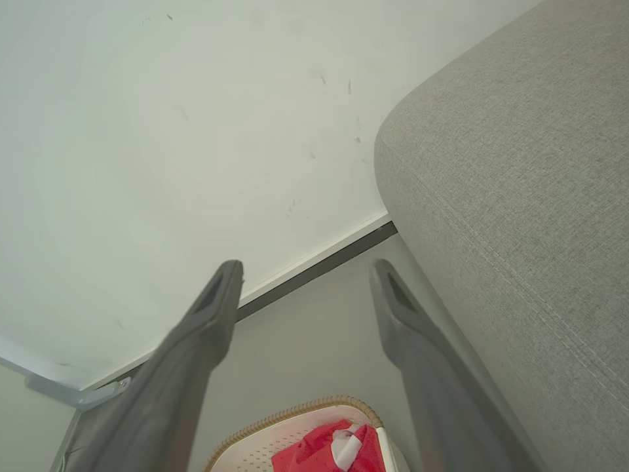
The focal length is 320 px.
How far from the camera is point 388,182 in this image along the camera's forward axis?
1.420ft

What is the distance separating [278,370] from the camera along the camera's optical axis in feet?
2.243

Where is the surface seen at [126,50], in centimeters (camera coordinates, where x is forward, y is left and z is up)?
(51.0, 29.5, 29.2)

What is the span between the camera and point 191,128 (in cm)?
58.6

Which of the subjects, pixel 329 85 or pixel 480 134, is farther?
pixel 329 85

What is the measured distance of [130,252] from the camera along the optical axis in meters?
0.710

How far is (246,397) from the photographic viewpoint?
681 mm

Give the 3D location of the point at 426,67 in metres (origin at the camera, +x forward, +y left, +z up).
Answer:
(0.574, -0.197, 0.296)

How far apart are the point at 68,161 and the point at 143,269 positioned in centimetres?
26.8

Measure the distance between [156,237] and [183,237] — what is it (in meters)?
0.056

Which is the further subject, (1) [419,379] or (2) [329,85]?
(2) [329,85]

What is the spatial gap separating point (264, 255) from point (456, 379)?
0.709m

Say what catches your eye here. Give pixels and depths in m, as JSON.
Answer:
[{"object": "seat", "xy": [565, 196], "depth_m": 0.205}, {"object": "clothing", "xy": [323, 448], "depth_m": 0.394}, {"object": "basket", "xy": [285, 419], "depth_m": 0.443}]

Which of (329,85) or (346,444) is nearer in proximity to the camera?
(346,444)

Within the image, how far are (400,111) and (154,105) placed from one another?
0.413 m

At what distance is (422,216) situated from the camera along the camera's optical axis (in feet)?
1.106

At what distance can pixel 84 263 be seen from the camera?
71.1cm

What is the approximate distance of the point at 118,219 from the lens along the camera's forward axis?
664 millimetres
